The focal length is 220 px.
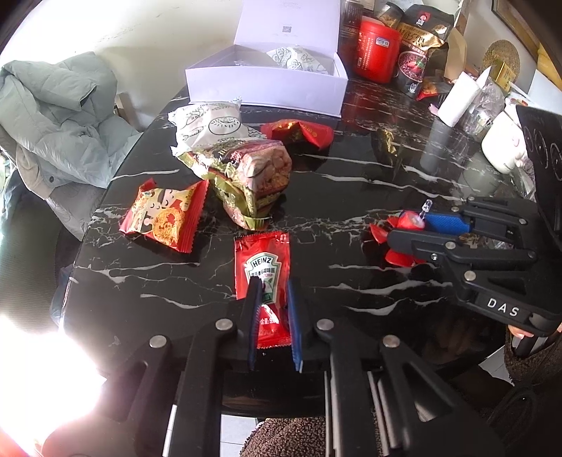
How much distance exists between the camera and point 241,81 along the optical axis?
0.783ft

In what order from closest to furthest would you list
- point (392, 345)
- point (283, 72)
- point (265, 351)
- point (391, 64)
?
point (392, 345) < point (265, 351) < point (283, 72) < point (391, 64)

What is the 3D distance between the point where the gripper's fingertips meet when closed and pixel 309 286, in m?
0.025

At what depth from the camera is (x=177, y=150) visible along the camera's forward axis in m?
0.176

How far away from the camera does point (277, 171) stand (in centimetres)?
14.8

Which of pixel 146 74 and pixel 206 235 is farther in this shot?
pixel 146 74

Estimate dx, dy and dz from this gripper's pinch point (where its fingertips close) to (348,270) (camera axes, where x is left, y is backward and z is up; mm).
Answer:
(-52, -13, 3)

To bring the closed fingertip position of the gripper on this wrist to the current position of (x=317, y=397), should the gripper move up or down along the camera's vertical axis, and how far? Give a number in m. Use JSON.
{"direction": "down", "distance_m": 0.068}

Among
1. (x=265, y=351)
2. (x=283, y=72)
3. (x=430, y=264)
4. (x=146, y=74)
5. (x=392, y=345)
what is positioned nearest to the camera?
(x=392, y=345)

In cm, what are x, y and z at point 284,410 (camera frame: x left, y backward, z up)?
(-0.6, -9.3, -10.9)

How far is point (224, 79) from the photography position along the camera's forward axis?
0.781ft

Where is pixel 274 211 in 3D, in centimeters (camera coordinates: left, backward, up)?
(0.0, -16.9, 1.1)

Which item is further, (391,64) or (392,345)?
(391,64)

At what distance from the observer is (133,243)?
148 mm

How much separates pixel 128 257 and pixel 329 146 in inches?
8.76

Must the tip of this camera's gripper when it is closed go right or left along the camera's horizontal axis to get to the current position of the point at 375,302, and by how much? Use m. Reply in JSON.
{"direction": "right", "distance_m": 0.070}

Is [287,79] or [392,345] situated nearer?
[392,345]

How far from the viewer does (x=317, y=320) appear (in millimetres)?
79

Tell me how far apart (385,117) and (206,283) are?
1.115 ft

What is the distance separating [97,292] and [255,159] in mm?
160

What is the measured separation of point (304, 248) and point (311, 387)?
0.315 feet

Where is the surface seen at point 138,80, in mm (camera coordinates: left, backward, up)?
(513, -555, 546)

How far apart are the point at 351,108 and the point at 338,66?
98mm

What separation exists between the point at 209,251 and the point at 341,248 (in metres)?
0.096

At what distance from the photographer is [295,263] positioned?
5.76 inches

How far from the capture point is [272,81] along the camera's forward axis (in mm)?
233

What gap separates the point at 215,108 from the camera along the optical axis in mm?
179
